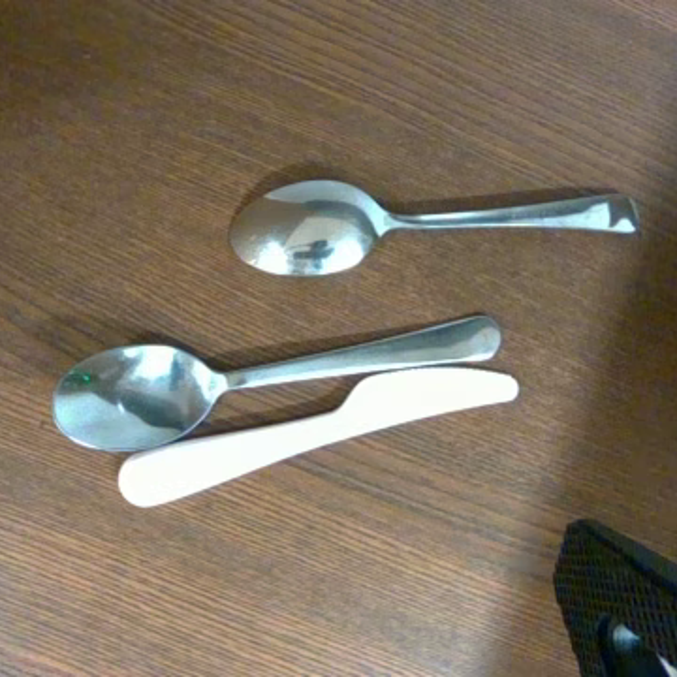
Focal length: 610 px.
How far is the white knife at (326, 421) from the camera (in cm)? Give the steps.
Actual span ~ 16.8 cm
Endpoints: (120, 483), (495, 372)
Apparent span = sqrt((495 - 120)**2 + (483 - 372)**2) = 391 px
Depth = focal length * actual span / apparent span = 610 * 16.8 / 391 = 26.2 cm
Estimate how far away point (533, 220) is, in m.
0.28
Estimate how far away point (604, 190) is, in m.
0.29
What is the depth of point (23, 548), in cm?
24.7
